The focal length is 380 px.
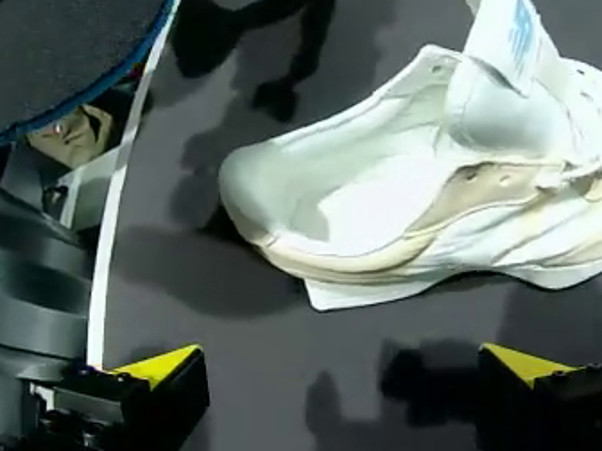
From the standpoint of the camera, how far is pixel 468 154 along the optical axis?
0.407ft

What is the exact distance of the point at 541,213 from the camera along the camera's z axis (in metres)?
0.150

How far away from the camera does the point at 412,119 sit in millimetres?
190

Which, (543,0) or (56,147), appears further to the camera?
(56,147)

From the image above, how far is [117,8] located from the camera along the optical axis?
3.21 inches

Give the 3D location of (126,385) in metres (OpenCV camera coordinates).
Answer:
(-0.041, 0.037, 0.076)

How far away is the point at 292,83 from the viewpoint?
0.351 m

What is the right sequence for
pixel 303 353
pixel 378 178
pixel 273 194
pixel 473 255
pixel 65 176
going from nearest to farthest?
1. pixel 473 255
2. pixel 273 194
3. pixel 378 178
4. pixel 303 353
5. pixel 65 176

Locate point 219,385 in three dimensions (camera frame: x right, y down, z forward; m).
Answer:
(-0.065, 0.123, 0.271)

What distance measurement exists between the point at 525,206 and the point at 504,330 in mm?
94

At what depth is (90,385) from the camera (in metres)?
0.072

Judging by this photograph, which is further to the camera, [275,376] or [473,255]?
[275,376]

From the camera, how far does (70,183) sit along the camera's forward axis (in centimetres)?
94.1

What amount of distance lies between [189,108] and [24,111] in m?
0.357

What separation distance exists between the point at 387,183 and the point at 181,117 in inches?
11.43

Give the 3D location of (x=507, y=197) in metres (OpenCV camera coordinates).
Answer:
(0.083, -0.011, 0.137)

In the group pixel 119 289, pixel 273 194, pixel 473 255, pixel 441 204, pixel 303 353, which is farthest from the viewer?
pixel 119 289

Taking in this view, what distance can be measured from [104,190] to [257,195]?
801 millimetres

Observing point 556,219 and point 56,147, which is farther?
point 56,147

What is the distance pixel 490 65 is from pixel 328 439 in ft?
0.756

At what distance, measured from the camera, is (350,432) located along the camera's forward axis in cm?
21.8

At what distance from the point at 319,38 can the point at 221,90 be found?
4.80 inches

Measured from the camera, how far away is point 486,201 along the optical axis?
13.8 cm
